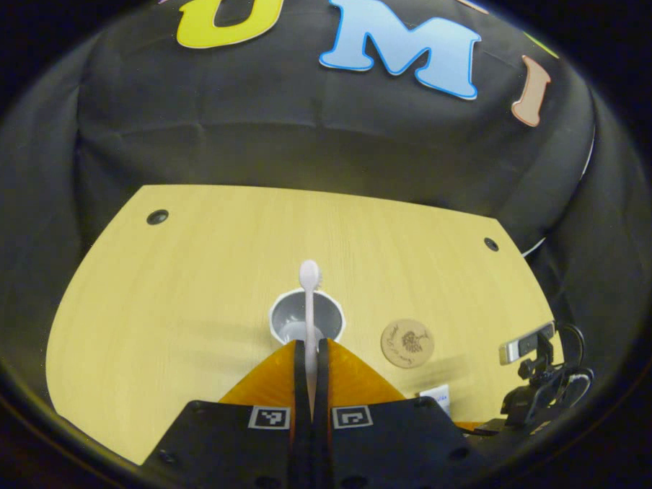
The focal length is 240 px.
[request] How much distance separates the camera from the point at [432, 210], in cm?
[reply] From where the picture was taken, the point at [432, 210] is about 68.0 cm away.
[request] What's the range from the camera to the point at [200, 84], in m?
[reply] The point at [200, 84] sits 0.396 m from the camera.
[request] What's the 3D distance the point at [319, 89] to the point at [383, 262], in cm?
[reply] Measured point to point, the point at [319, 89] and the point at [383, 262] are 48.5 cm apart.
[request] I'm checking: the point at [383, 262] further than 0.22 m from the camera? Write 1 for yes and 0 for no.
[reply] 1
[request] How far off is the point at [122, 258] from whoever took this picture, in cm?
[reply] The point at [122, 258] lies at roughly 35.6 cm from the camera.
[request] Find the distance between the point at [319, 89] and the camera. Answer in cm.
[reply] In camera coordinates, the point at [319, 89] has a depth of 44.0 cm.
